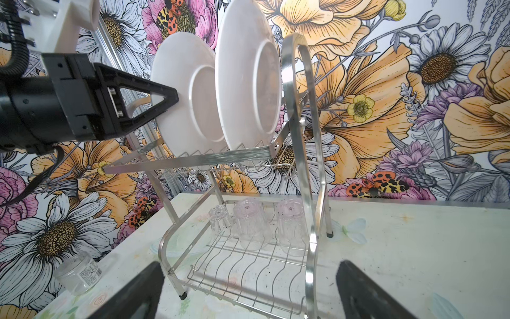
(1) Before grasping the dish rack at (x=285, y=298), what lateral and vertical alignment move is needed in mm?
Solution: 76 millimeters right, 295 millimeters down
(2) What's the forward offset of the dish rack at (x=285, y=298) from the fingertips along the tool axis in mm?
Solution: 152 millimeters
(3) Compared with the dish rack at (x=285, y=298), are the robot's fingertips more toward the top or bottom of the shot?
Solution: top
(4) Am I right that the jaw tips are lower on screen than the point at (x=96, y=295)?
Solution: no
